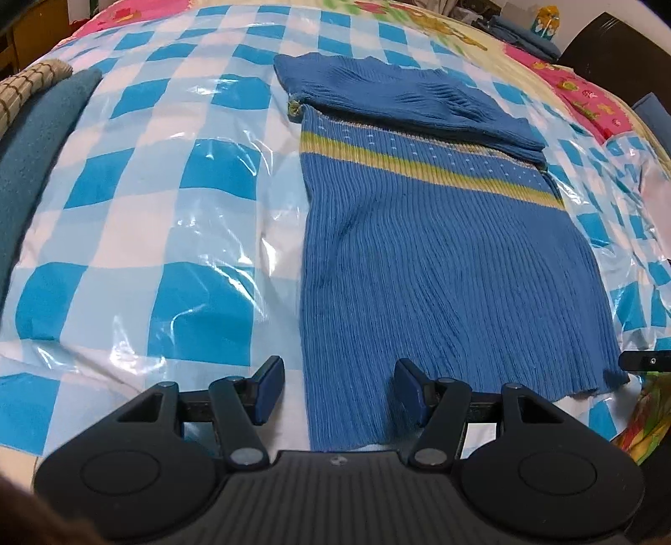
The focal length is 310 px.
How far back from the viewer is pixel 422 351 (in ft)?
0.590

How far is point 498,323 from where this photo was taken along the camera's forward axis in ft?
0.645

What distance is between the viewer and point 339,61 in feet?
1.053

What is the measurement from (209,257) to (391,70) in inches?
14.32

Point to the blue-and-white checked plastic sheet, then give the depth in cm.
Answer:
(168, 189), 17.9 cm

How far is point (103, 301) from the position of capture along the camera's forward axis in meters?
0.138

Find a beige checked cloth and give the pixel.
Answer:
[25, 88]

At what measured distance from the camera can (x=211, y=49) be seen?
27.1 centimetres

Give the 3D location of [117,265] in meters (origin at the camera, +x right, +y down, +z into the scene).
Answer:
(-0.130, -0.016, 0.151)

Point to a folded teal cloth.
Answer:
(42, 147)

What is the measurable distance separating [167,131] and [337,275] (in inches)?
7.22

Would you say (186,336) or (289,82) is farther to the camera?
(289,82)

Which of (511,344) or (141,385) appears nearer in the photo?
(141,385)

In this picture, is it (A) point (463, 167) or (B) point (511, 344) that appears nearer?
(B) point (511, 344)

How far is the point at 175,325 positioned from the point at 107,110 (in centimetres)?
25.2

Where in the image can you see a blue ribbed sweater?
[440,260]

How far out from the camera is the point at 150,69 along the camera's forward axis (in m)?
0.233

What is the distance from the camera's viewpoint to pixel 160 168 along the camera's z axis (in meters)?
0.185

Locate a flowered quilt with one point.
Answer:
(587, 97)

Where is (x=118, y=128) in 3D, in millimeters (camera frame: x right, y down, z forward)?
(-196, -147, 200)

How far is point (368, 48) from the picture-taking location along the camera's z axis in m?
0.389

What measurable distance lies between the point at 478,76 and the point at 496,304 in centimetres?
49.2
